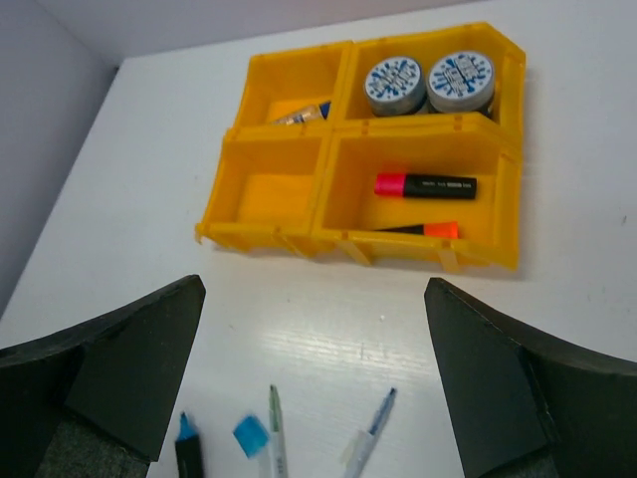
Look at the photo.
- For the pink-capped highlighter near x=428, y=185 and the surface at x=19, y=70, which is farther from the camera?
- the surface at x=19, y=70
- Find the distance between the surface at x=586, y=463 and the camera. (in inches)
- ~2.4 in
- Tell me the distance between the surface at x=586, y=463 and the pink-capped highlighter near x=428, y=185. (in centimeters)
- ~36.1 cm
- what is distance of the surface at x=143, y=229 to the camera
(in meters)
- ~0.565 m
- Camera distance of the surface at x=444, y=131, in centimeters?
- ~35.6 cm
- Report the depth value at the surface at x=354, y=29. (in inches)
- ~22.0 in
